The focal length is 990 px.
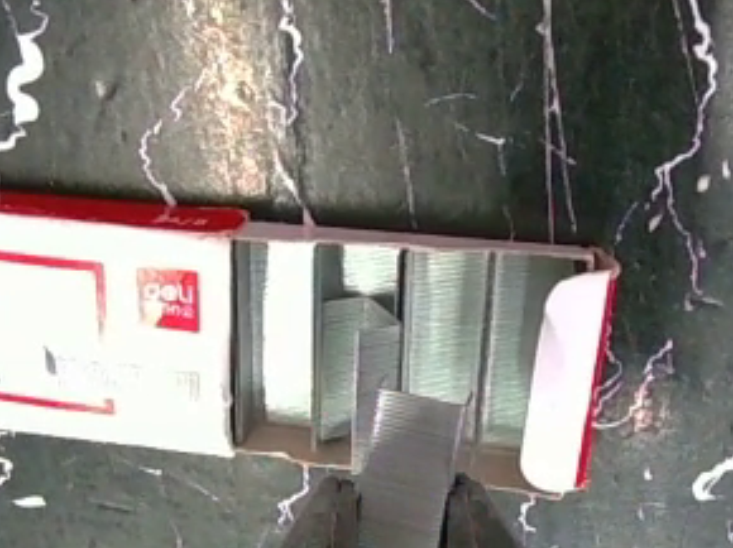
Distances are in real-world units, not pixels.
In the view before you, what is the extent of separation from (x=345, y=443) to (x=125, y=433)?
3.7 cm

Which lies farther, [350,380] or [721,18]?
[350,380]

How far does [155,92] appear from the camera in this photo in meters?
0.156

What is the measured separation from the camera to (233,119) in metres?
0.156

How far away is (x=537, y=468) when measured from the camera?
0.153 m

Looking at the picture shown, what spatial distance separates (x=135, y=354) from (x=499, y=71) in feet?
0.234

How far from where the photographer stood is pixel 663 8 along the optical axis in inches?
5.45

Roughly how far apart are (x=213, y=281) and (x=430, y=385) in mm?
39

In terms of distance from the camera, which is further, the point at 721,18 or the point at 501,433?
the point at 501,433

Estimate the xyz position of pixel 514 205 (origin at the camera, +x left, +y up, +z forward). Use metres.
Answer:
(-0.023, 0.010, 0.152)

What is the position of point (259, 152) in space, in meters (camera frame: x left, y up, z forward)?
(0.016, 0.018, 0.157)

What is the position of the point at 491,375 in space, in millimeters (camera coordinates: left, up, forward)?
(-20, -17, 160)

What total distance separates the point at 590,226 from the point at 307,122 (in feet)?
0.150

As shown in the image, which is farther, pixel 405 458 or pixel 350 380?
pixel 350 380

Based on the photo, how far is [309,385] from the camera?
0.529 feet

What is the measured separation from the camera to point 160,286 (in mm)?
155

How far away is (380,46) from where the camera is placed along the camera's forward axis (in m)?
0.148

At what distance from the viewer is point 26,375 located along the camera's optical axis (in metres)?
0.165

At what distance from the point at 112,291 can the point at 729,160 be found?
0.095 m

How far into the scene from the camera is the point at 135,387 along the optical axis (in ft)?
0.531

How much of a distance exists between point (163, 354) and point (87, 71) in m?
0.045
